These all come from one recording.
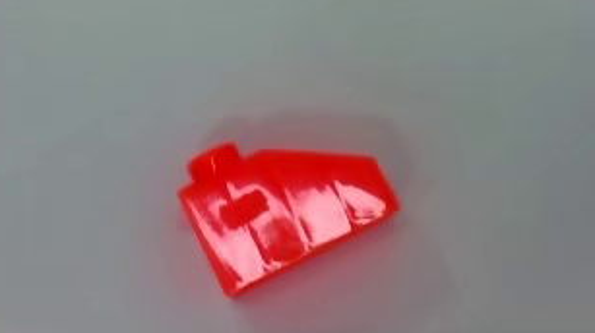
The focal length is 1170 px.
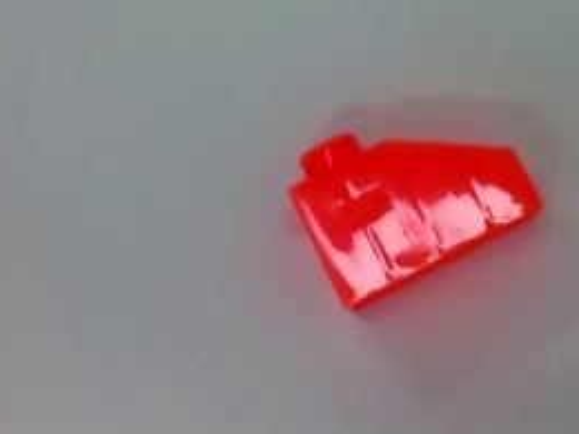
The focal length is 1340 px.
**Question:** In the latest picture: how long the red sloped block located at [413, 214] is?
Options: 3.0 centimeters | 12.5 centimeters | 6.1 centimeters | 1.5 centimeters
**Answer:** 3.0 centimeters

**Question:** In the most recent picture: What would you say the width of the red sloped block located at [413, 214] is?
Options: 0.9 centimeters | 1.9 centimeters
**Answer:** 1.9 centimeters

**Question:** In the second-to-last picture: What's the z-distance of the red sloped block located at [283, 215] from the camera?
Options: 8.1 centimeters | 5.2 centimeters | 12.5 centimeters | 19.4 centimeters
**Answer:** 19.4 centimeters

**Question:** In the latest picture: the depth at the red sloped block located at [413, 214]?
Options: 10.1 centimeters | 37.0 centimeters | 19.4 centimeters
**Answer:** 19.4 centimeters

